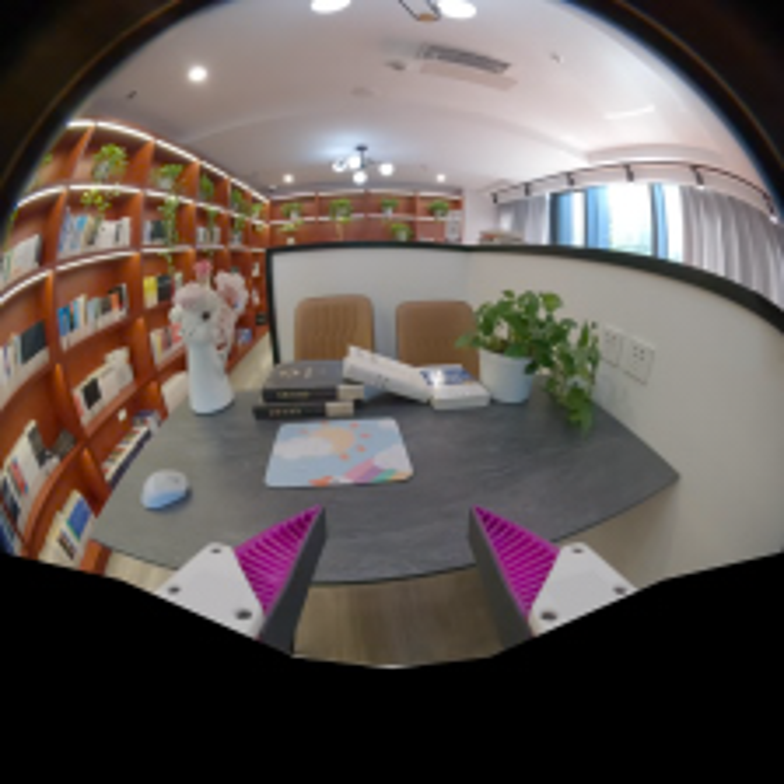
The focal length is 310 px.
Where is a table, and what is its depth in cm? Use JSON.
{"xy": [456, 509], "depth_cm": 43.2}
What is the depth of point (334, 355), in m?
1.559
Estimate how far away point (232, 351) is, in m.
3.133
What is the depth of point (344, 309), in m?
1.517
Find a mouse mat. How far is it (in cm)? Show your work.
Position in the image: (341, 449)
Edge pixels: (269, 457), (402, 449)
Apparent span = sqrt((402 - 269)^2 + (457 - 449)^2) = 133 px
Actual span ≈ 25.3 cm
Distance from the camera = focal length * actual span / apparent span = 310 * 25.3 / 133 = 59.0 cm
